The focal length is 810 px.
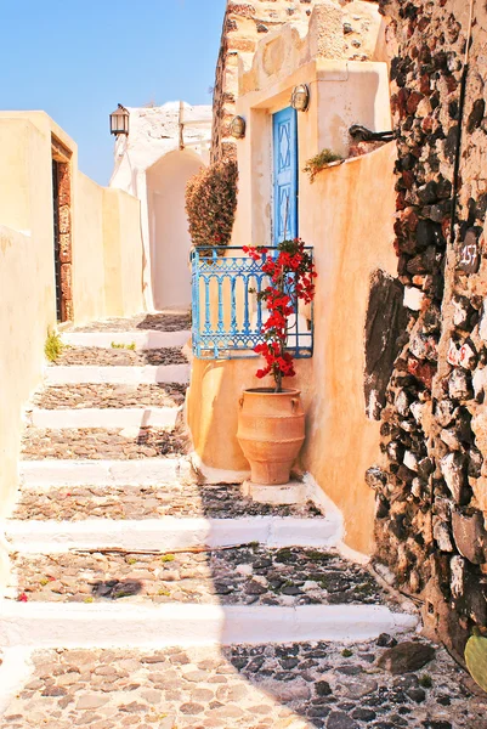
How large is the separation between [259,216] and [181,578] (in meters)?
4.82

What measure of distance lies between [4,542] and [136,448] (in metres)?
1.79

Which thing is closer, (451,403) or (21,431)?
(451,403)

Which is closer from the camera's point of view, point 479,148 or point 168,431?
point 479,148

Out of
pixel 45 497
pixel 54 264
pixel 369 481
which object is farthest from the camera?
pixel 54 264

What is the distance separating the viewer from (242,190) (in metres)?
9.34

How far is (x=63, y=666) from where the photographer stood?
4383 millimetres

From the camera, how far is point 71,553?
18.7ft

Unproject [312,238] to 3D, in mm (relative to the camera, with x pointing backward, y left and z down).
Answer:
(-7008, -599, -1087)

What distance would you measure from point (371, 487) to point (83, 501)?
2436mm

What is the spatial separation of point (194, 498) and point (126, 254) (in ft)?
25.9

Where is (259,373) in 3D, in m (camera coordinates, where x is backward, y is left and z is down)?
(-6.71, -0.13, 0.08)

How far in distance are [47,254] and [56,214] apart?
1.34 m

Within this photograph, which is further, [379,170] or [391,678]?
[379,170]

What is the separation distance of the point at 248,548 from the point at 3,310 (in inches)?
114

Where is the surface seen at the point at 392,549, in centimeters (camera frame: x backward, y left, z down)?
(-500, -92, 114)

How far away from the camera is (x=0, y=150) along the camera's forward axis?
831 cm

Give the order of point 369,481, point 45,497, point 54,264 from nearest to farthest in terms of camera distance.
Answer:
point 369,481 < point 45,497 < point 54,264

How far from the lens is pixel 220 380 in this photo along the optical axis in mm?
7016

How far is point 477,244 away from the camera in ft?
12.4

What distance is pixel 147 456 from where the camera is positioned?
7.16 m

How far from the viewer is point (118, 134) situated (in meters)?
16.0

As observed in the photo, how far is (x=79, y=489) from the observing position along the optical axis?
670 cm
